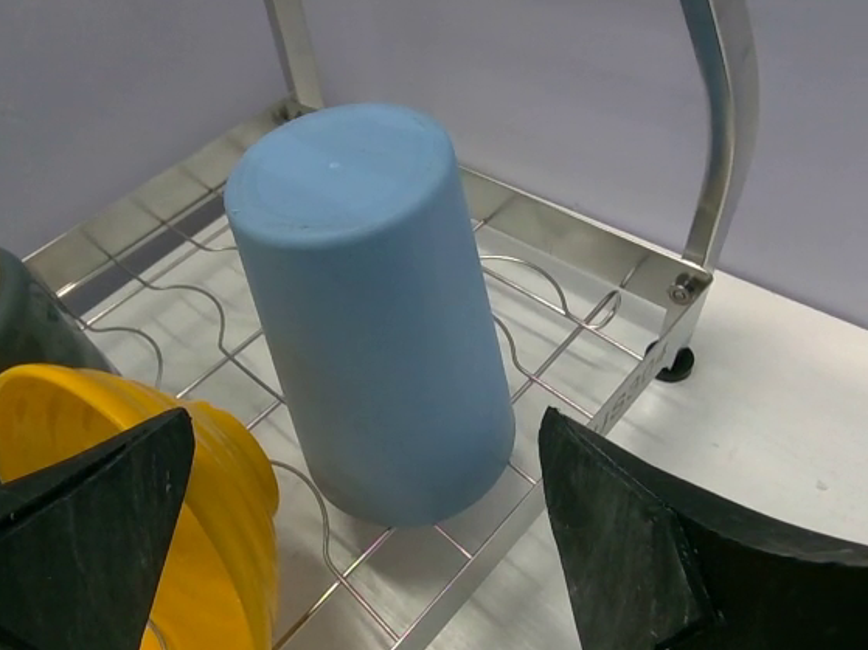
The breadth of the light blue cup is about 65 mm.
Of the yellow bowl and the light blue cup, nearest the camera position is the light blue cup.
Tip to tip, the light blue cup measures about 143 mm.
